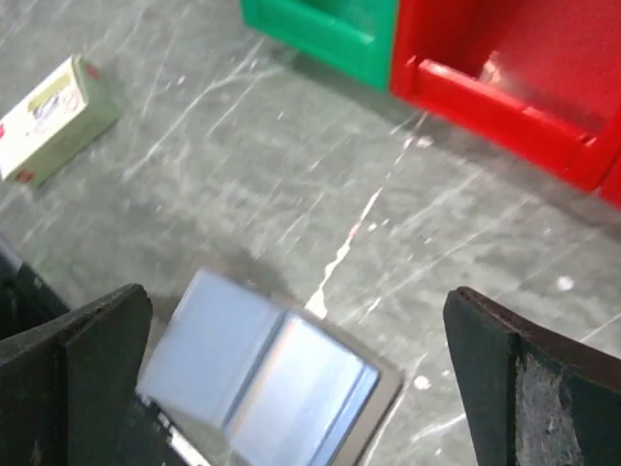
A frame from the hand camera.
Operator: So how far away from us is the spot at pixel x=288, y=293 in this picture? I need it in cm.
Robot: 33.2 centimetres
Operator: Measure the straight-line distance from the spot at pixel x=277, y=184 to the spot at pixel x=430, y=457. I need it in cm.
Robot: 19.4 centimetres
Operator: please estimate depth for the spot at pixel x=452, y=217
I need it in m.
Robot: 0.291 metres
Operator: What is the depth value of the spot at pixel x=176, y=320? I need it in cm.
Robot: 31.7 centimetres
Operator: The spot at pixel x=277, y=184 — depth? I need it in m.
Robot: 0.346 metres
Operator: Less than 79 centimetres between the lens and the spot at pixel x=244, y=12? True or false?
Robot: true
